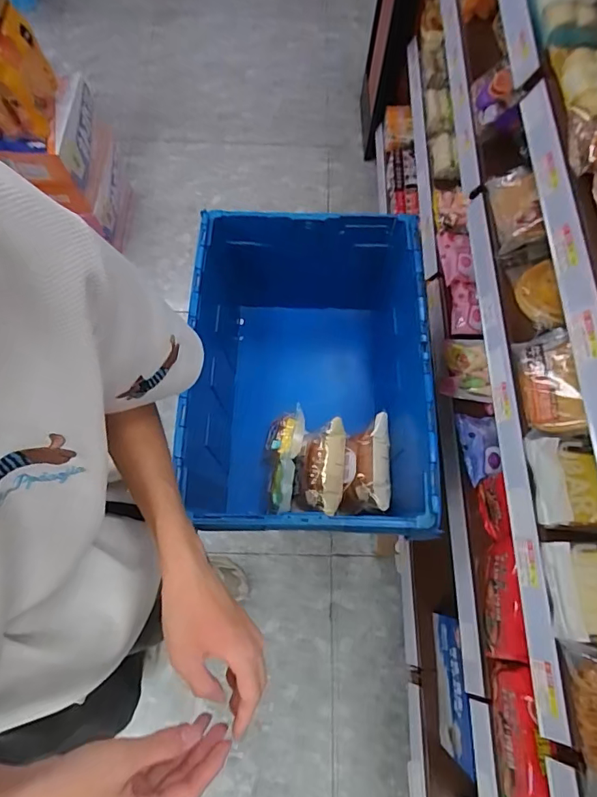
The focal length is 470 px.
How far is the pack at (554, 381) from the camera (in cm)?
69.6
